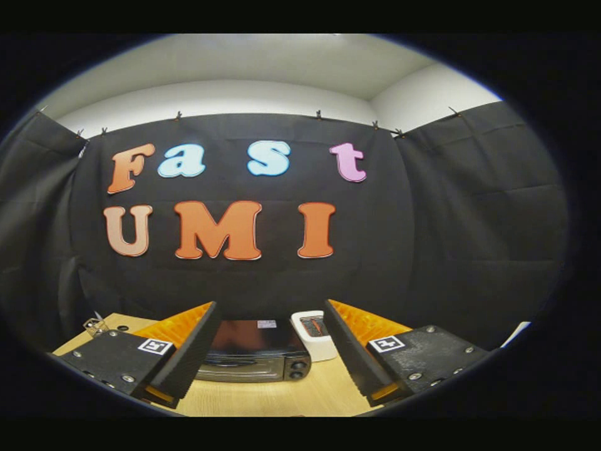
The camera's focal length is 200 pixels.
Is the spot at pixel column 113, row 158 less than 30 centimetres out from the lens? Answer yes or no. no
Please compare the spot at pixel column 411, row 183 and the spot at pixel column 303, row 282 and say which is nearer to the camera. the spot at pixel column 303, row 282
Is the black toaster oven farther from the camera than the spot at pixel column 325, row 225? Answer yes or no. no
